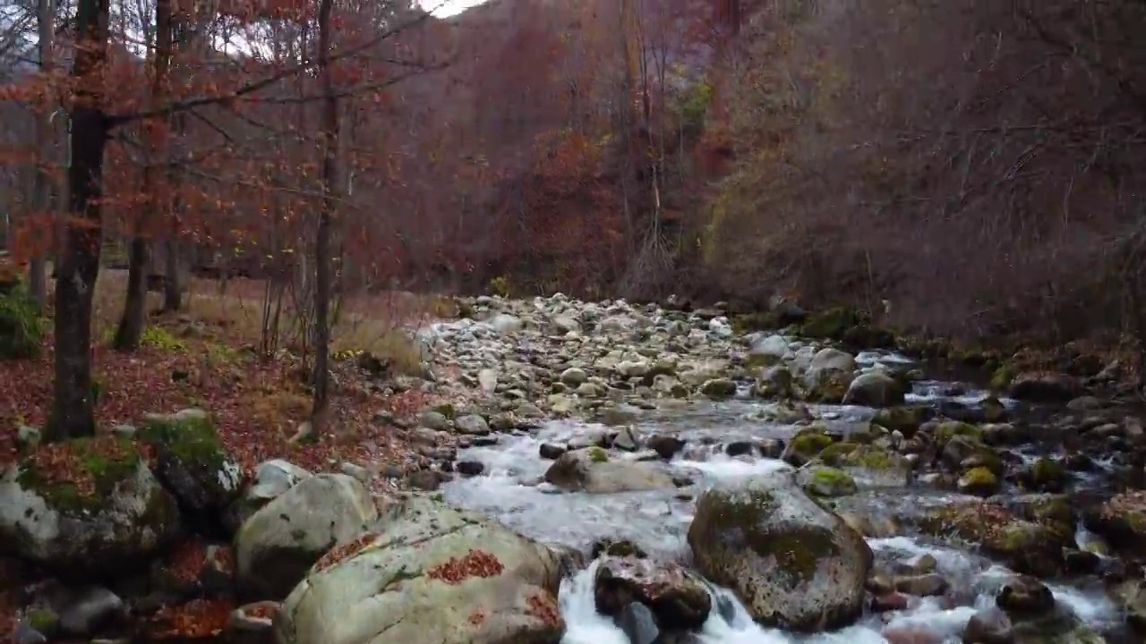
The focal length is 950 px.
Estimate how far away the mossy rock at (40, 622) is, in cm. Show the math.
Edges: (25, 617), (59, 617)
True span ~ 21.3 cm
Span in pixels = 59 - 25 = 34 px
Depth = focal length * true span / span in pixels = 950 * 21.3 / 34 = 595.1 cm
